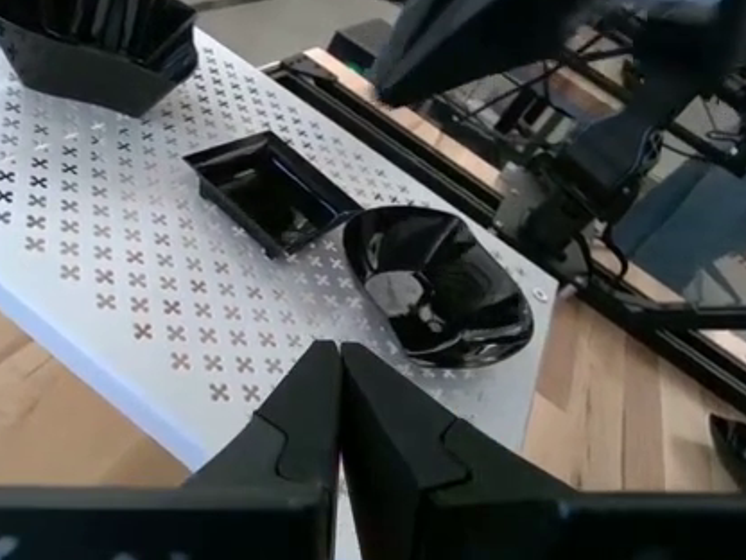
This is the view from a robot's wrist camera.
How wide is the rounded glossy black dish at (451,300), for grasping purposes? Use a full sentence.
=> The rounded glossy black dish at (451,300) has a width of 8.1 cm.
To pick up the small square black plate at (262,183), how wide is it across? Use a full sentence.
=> In reality, the small square black plate at (262,183) is 6.0 cm wide.
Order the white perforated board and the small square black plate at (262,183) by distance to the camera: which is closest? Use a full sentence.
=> Of the white perforated board and the small square black plate at (262,183), the one in front from the camera's view is the white perforated board.
